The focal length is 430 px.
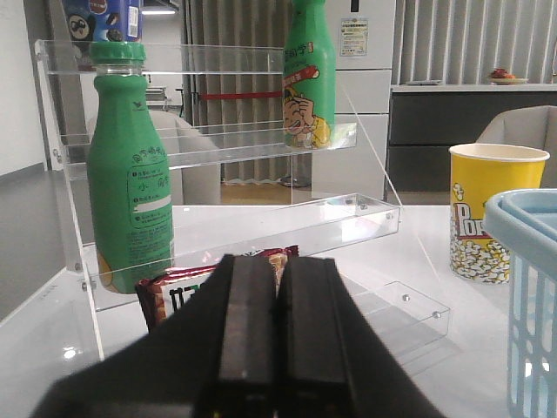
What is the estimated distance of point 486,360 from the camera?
0.435m

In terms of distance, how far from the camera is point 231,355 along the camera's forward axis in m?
0.074

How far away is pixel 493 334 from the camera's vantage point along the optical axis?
1.566ft

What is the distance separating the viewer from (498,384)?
401 millimetres

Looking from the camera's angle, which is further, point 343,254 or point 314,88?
point 343,254

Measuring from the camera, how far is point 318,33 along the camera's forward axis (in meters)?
0.499

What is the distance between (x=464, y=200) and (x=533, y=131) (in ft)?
4.192

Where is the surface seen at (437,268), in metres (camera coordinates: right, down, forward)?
(0.235, 0.117, 0.638)

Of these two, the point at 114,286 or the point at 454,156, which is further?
the point at 454,156

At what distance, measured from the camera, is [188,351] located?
0.072m

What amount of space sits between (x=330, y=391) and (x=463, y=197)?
0.563 meters

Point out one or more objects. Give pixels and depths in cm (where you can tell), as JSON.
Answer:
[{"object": "clear shelf rack", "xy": [218, 139]}, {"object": "snack packet", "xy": [174, 293], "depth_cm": 32.9}]

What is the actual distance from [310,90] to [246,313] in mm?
441

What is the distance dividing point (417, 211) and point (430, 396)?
558 millimetres

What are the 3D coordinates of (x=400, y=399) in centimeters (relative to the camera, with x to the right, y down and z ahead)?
(1.8, 3.2, 6.5)

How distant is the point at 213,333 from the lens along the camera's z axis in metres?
0.078

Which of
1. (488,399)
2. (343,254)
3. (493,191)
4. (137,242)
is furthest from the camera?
(343,254)

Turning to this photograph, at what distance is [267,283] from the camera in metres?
0.103
